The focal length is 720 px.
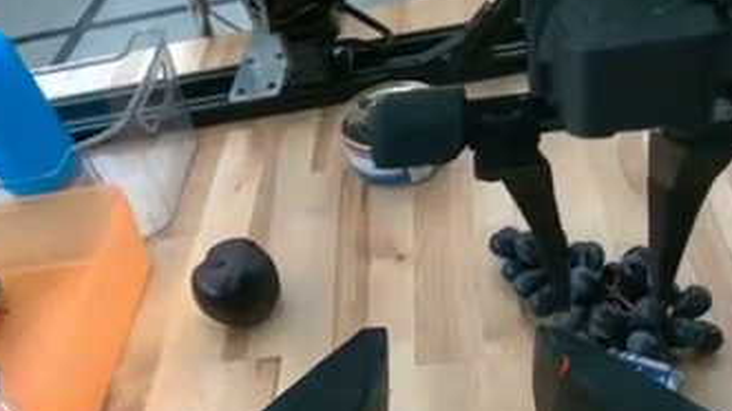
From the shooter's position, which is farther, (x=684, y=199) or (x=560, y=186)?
(x=560, y=186)

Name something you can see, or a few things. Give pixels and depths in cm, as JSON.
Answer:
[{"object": "dark grapes", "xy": [615, 292], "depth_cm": 40.8}]

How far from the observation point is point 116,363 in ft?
1.620

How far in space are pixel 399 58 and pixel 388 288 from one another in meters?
0.272

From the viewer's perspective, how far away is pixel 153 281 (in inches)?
21.66

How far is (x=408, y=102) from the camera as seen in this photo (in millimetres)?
284

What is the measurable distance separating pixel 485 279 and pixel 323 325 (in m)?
0.112

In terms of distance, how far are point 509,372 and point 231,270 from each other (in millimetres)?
188

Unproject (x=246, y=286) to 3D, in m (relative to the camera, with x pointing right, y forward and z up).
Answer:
(-0.077, 0.468, -0.053)

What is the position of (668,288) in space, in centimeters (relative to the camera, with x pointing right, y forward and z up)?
(13.1, 30.1, -3.6)

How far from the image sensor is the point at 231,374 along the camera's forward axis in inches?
18.34

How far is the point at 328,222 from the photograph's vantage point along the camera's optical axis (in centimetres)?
55.4

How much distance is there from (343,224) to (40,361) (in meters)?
0.236

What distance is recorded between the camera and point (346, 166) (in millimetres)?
601

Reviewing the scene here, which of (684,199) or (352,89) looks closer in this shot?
(684,199)

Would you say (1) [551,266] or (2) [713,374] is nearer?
(1) [551,266]

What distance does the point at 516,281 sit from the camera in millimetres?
437

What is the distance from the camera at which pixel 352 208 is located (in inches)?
21.99
